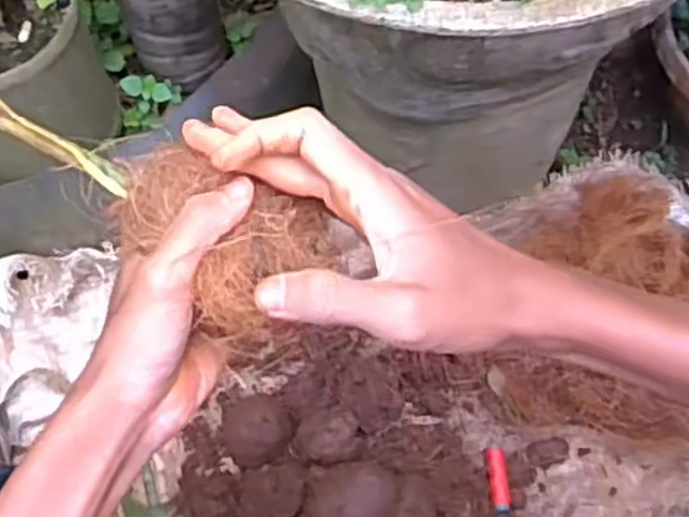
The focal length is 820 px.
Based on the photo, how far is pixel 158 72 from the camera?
77.0 cm

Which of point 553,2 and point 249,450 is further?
point 249,450

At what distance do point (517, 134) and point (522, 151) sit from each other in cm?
3.6

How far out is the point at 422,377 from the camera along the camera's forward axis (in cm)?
78.8

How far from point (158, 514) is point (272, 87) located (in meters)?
0.422

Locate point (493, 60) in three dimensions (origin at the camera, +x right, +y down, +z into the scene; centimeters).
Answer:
(8.8, -11.7, 48.6)

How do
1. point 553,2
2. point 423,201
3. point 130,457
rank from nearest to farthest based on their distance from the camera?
point 423,201 < point 130,457 < point 553,2

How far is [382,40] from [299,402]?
0.394m

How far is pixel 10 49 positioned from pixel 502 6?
39.4 cm

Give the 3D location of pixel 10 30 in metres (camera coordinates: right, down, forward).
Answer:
(-0.265, -0.182, 0.641)

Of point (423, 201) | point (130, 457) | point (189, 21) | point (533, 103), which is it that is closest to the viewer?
point (423, 201)

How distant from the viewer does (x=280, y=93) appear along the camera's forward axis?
2.721 ft

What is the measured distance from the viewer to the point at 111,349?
34.9cm

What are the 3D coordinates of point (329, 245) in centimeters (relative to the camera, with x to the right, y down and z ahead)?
(-0.7, -0.6, 36.7)

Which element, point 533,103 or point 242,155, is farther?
point 533,103

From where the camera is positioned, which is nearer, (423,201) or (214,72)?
(423,201)

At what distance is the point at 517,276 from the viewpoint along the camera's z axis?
1.089ft

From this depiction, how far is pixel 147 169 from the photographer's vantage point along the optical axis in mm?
367

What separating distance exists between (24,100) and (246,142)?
35.9 centimetres

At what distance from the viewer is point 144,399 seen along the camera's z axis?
0.353 metres

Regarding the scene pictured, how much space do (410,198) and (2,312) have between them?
1.836ft

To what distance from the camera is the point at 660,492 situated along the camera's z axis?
0.747 m

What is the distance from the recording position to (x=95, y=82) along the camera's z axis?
2.325 feet
